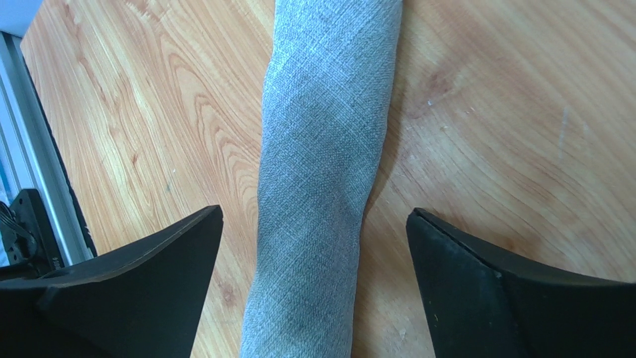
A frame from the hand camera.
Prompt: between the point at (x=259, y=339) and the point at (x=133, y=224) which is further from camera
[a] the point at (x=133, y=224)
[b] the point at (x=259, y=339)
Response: [a]

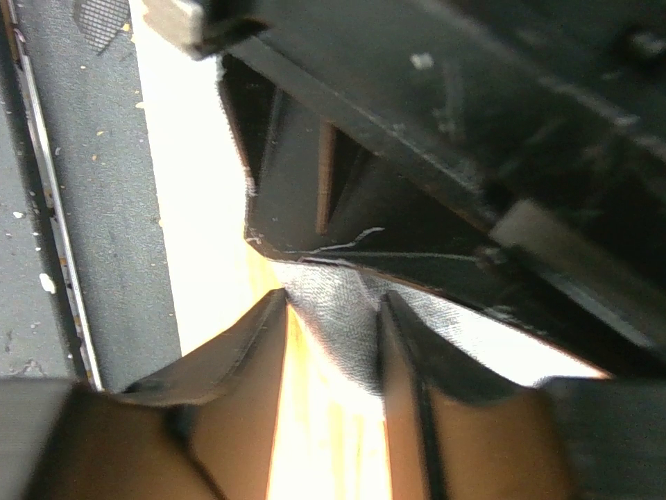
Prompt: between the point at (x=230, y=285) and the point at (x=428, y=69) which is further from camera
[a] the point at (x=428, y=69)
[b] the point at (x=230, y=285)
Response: [b]

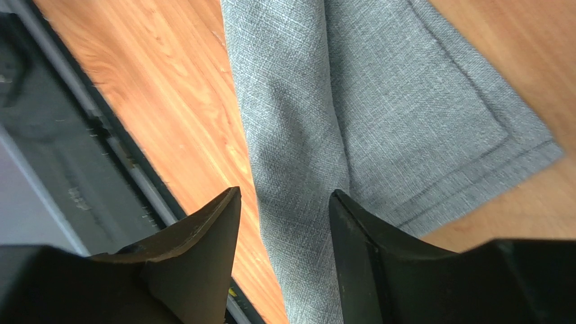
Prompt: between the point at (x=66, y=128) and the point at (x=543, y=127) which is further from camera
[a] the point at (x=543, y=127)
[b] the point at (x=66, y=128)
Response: [b]

